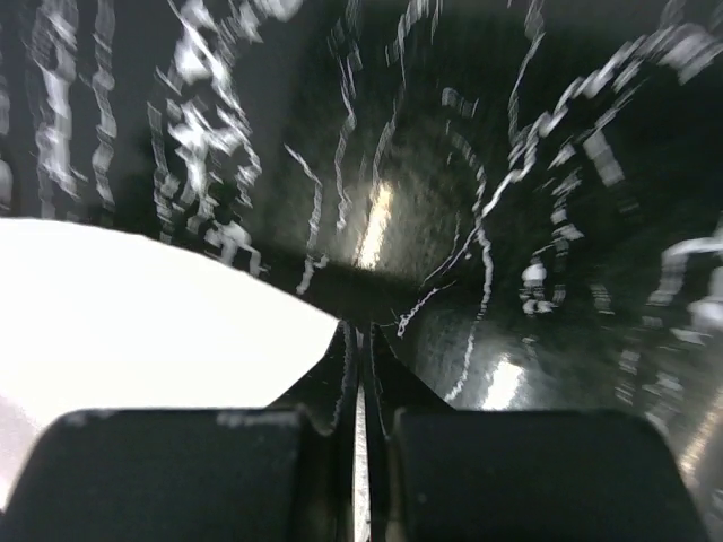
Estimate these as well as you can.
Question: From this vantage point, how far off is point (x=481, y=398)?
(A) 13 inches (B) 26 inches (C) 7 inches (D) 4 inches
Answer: (C) 7 inches

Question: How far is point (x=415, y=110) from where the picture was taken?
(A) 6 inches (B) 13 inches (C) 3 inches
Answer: (A) 6 inches

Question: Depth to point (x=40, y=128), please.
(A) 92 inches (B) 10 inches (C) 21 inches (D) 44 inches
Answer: (B) 10 inches

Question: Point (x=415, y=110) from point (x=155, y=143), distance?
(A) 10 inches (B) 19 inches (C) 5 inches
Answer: (C) 5 inches

